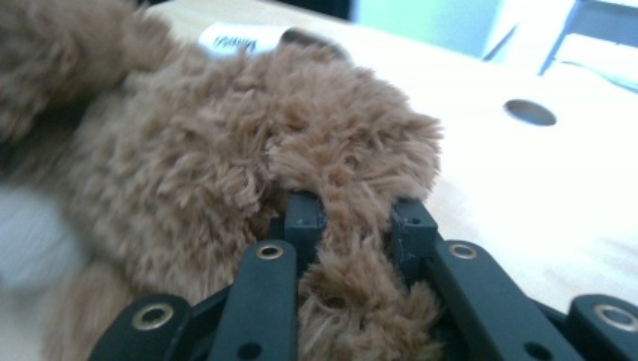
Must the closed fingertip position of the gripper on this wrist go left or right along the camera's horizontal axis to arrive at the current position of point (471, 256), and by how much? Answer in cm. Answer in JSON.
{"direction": "right", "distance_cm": 2.8}

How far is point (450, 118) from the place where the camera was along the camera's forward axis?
312mm

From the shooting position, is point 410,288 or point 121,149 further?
point 121,149

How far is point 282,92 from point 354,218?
5.2 cm

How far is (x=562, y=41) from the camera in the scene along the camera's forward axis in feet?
4.606

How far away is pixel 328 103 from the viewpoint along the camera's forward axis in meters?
0.107

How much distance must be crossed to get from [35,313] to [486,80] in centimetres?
42.7

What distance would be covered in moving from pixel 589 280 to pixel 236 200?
0.217 meters

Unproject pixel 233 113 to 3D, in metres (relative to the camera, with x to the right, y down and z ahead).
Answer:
(-0.029, -0.023, 0.113)

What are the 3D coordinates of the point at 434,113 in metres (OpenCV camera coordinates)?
(0.112, -0.065, 0.317)

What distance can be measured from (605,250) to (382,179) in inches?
8.21

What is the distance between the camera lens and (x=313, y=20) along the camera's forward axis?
48.2cm

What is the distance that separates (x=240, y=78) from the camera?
0.399ft

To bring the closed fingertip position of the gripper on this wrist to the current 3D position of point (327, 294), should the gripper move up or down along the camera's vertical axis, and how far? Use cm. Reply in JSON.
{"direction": "down", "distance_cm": 2.3}

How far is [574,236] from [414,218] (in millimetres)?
198

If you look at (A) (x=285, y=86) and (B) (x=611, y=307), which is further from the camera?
(A) (x=285, y=86)

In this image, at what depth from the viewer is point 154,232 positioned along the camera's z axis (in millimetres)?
112

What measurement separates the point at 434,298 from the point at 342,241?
1.05 inches

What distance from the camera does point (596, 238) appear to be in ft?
0.713

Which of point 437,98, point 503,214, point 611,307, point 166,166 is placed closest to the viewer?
point 611,307

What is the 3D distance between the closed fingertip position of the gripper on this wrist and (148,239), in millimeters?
69

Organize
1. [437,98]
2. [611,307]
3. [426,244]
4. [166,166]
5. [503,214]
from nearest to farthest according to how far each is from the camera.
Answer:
1. [611,307]
2. [426,244]
3. [166,166]
4. [503,214]
5. [437,98]

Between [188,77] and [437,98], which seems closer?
[188,77]

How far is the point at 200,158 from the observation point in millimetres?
110

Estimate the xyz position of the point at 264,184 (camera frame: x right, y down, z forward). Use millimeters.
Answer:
(-17, 1, 104)

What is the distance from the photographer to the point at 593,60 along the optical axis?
5.544ft

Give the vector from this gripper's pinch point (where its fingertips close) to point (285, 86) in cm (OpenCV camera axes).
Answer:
(-2.0, -3.9, 0.2)
